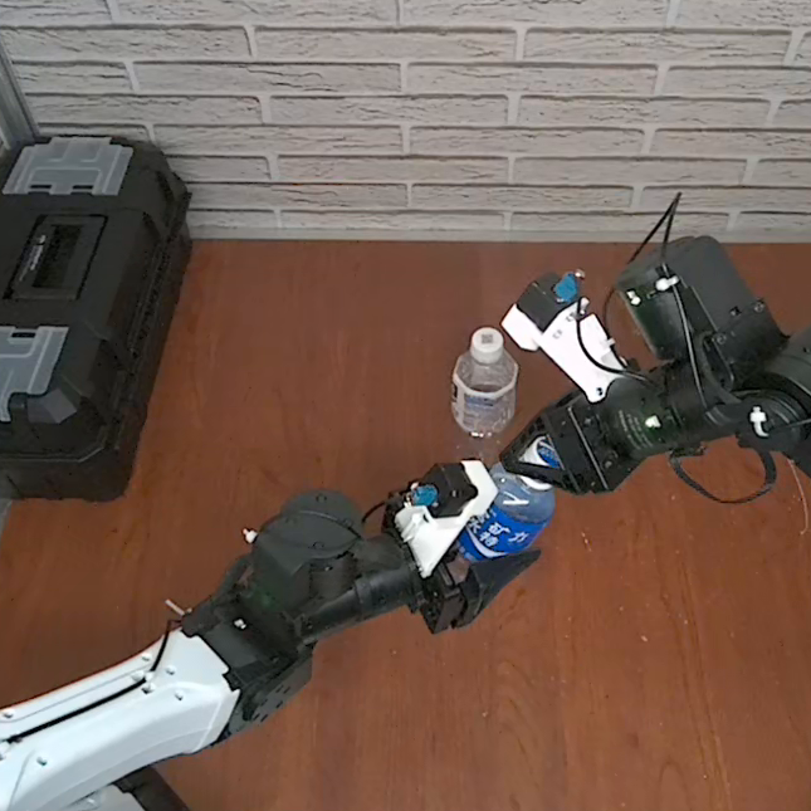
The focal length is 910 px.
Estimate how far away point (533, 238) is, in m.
1.25
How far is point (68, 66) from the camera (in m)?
1.07
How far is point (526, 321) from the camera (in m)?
0.64
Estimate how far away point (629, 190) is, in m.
1.21
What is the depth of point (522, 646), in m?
0.89
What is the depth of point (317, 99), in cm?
110.6
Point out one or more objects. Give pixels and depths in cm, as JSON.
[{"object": "clear labelled standing bottle", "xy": [485, 389], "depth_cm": 87.1}, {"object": "black plastic toolbox", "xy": [30, 367], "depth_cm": 87.0}]
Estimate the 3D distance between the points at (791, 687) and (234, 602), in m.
0.54
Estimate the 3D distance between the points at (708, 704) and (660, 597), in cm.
10.8
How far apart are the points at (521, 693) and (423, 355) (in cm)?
41.0
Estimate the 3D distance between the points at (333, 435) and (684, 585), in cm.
41.2
